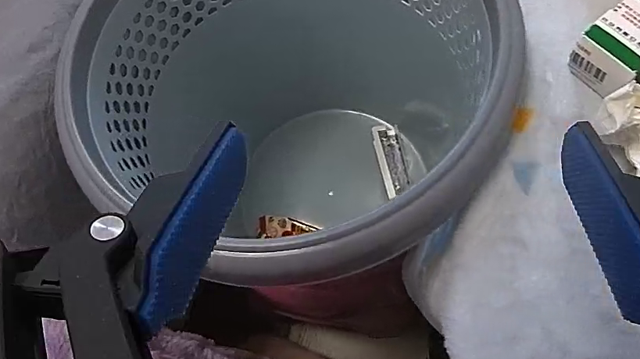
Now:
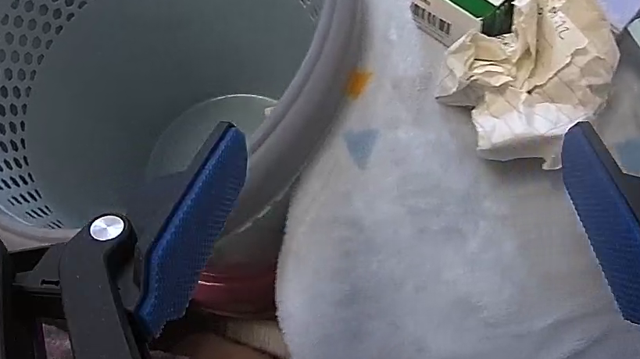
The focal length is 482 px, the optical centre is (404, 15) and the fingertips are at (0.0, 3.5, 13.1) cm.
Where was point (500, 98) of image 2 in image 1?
out of view
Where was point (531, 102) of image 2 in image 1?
out of view
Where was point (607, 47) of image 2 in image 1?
out of view
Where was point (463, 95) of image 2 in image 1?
[616, 136]
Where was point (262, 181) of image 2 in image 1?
[448, 202]
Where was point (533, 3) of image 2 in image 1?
out of view
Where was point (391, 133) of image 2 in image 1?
[550, 164]
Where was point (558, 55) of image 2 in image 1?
out of view
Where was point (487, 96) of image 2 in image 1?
out of view
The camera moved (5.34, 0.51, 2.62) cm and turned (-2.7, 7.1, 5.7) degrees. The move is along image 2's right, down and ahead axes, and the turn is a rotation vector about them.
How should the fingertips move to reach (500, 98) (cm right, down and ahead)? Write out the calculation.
In image 1: out of view, so can't triangulate
Estimated depth ≈ 17.4 cm
Right of the camera ≈ 3.6 cm
Down from the camera ≈ 3.1 cm
Offset = (right, down, depth) − fingertips = (3.6, 3.1, 17.4) − (0.0, 3.5, 13.1) = (3.6, -0.4, 4.3) cm
Between the fingers? no
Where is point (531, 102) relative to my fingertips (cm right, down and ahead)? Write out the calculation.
In image 1: out of view, so can't triangulate
Estimated depth ≈ 17.1 cm
Right of the camera ≈ 4.7 cm
Down from the camera ≈ 3.2 cm
Offset = (right, down, depth) − fingertips = (4.7, 3.2, 17.1) − (0.0, 3.5, 13.1) = (4.7, -0.3, 4.0) cm
Between the fingers? no
